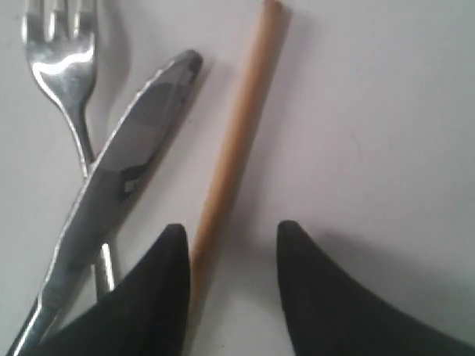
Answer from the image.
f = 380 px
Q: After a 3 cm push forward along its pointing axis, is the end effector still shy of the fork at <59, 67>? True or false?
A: true
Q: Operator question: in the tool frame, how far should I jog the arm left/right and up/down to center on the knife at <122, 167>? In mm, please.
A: left by 35 mm, up by 25 mm
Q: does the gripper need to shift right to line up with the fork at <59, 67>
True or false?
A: false
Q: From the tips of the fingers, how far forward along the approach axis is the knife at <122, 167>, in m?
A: 0.027 m
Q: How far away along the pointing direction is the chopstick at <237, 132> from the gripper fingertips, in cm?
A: 2.7 cm
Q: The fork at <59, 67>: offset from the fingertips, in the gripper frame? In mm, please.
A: left by 57 mm, up by 58 mm, forward by 41 mm
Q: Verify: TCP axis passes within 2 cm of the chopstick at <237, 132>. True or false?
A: false
